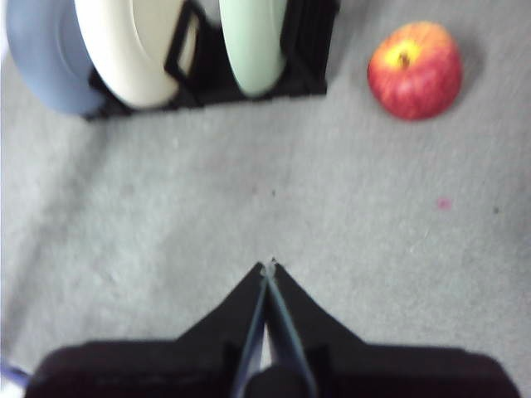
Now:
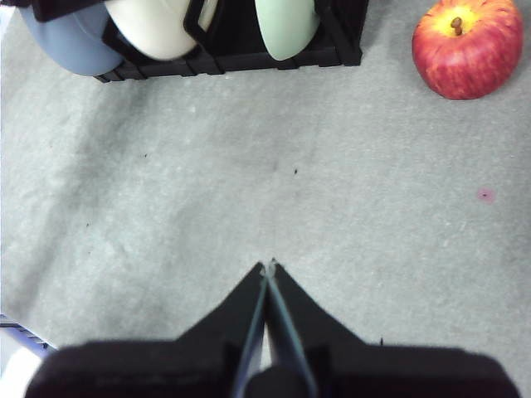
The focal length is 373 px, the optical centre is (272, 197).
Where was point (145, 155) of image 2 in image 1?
[131, 187]
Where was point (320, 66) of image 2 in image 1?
[291, 97]
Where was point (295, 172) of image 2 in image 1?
[273, 193]
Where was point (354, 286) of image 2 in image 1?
[332, 296]
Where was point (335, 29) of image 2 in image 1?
[301, 64]
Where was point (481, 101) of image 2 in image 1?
[434, 120]
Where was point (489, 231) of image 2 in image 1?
[449, 236]
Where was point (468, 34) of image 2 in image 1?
[414, 63]
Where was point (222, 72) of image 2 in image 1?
[202, 106]
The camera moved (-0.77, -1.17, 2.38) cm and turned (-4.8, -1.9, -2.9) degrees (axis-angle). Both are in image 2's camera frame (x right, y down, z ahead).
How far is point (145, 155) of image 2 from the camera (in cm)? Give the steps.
In image 1: (131, 187)
Lens distortion: small
Corrected for the turn = (131, 187) rotated by (4.8, 1.9, 2.9) degrees = (146, 149)
Parallax in y = 149 - 155 = -6 px, too small to triangulate
Depth ≈ 47.9 cm
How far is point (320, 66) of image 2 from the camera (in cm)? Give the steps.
In image 1: (291, 97)
Lens distortion: small
Corrected for the turn = (291, 97) rotated by (4.8, 1.9, 2.9) degrees = (310, 64)
Parallax in x = 310 - 320 = -10 px
Pixels from centre = 310 - 272 = 38 px
Depth = (focal length * move right - pixels from centre * move ahead) / parallax = (373 * (-0.77) - 38 * 2.38) / (-10) = (-287.21 - 90.44) / (-10) = -377.65 / (-10) = 37.8 cm
